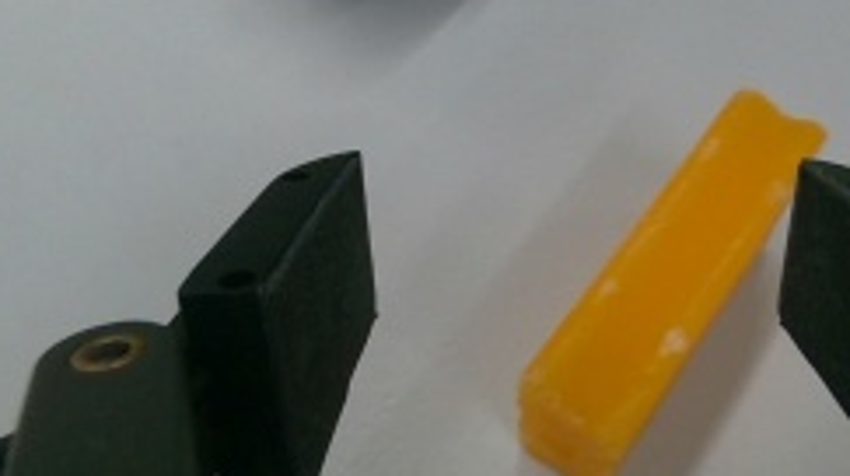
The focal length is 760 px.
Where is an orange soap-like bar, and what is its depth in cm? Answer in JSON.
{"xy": [617, 348], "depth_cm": 17.3}
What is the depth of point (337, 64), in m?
0.291
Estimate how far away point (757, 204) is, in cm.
19.0
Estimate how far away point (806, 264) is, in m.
0.106
